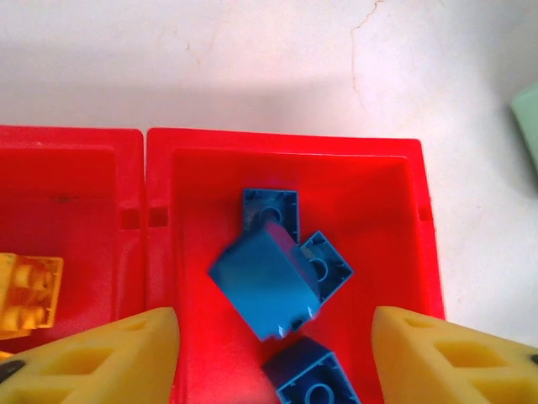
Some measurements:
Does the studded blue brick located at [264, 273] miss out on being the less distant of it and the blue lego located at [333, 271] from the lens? no
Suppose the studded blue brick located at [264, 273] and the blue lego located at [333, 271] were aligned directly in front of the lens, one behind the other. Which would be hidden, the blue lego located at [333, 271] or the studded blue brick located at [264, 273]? the blue lego
